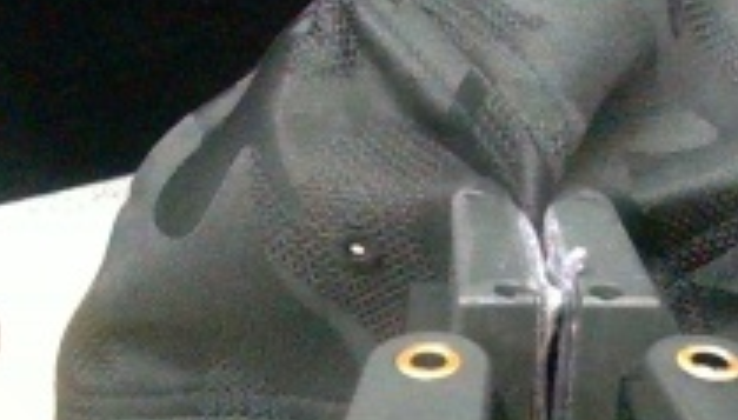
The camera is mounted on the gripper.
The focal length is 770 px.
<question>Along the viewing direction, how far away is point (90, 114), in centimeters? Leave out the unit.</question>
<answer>116.3</answer>
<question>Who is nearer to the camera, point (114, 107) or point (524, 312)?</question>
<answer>point (524, 312)</answer>
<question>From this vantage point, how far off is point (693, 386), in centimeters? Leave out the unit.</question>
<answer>6.8</answer>
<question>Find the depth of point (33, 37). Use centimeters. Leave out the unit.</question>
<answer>105.9</answer>
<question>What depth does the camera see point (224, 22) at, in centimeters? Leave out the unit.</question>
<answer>118.3</answer>
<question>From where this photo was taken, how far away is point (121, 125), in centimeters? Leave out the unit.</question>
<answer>120.2</answer>
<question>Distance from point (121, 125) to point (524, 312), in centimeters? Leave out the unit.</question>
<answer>119.2</answer>
